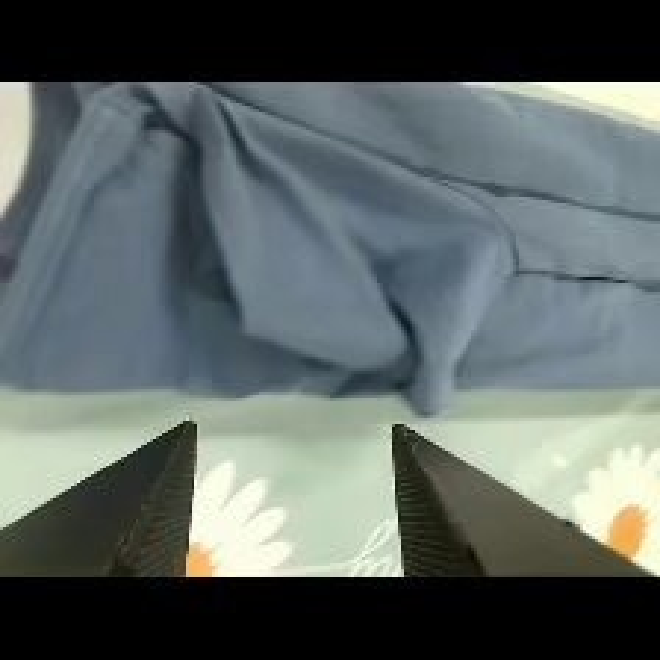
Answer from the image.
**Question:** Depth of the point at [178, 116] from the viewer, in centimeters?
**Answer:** 31.5 cm

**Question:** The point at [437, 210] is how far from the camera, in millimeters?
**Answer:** 374 mm

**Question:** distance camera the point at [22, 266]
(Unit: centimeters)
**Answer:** 29.5 cm

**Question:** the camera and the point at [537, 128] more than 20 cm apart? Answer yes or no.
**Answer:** yes

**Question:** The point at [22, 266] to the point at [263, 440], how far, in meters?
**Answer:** 0.139 m

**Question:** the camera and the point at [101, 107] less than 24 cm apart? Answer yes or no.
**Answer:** no

